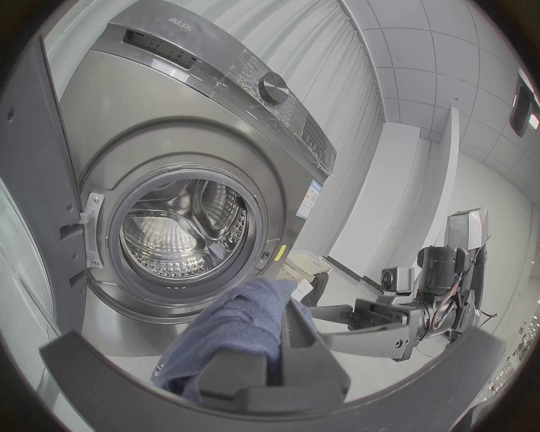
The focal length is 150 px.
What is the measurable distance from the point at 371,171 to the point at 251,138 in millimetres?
2706

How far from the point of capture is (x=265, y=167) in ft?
0.941

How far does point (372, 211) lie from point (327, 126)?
1.666 meters

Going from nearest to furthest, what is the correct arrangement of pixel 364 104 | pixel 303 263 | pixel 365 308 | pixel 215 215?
pixel 365 308 < pixel 215 215 < pixel 303 263 < pixel 364 104

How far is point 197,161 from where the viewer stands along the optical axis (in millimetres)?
209

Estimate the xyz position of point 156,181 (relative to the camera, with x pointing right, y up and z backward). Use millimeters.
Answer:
(-164, 49, -175)

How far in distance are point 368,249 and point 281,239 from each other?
2.281 metres

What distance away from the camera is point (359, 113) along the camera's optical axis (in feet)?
4.553

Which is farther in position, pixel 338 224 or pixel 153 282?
pixel 338 224

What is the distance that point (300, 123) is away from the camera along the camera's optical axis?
0.277m

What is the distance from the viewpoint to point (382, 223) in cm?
196.5

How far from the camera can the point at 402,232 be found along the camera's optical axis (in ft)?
6.027

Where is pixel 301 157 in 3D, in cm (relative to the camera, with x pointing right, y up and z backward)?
(7.3, 13.6, -32.1)

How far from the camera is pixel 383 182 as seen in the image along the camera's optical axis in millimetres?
2028

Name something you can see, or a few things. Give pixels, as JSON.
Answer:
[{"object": "blue garment", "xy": [242, 325]}]

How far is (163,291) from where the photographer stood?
27.2 centimetres

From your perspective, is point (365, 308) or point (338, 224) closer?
point (365, 308)

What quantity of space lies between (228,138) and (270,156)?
0.089 m
